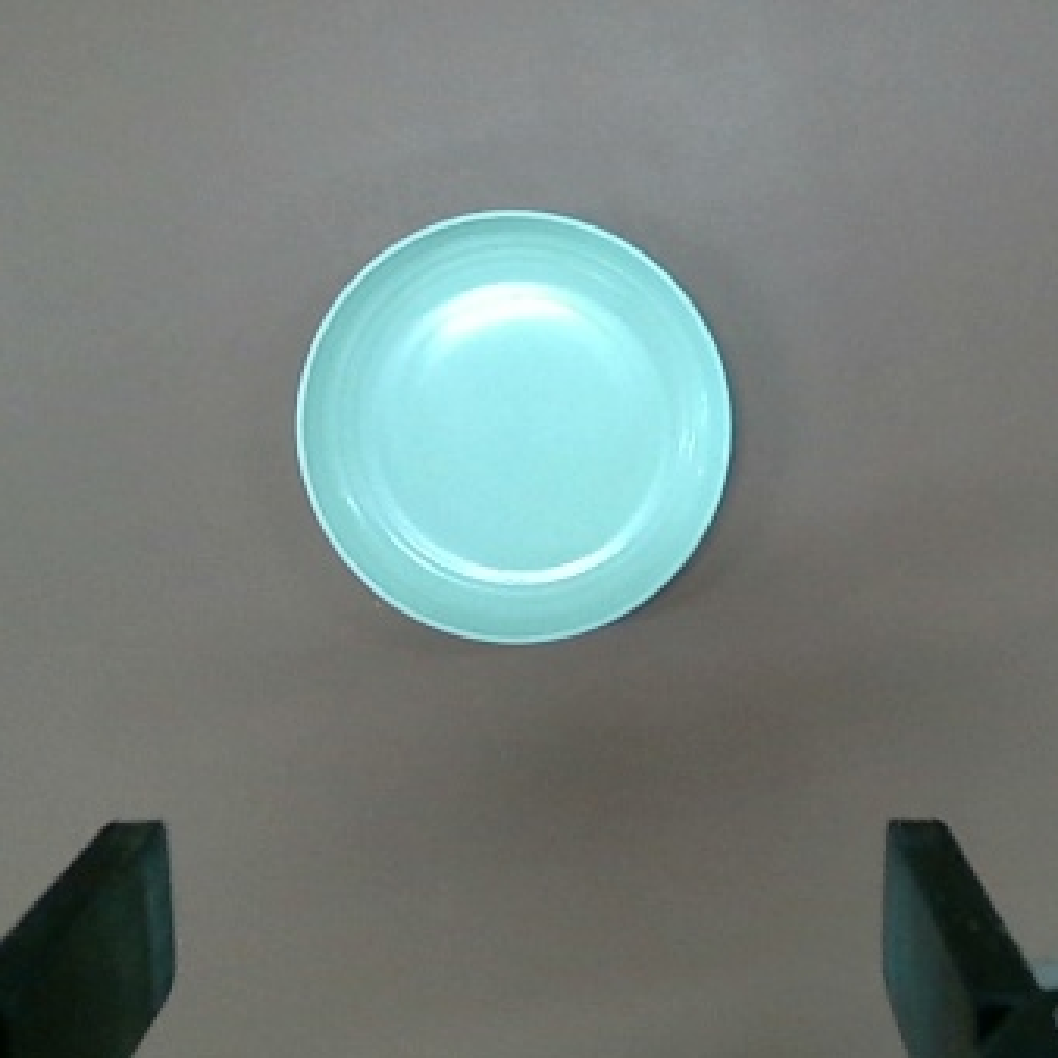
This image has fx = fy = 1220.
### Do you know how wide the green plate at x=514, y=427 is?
19.9 centimeters

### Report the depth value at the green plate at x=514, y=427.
56.8 centimeters

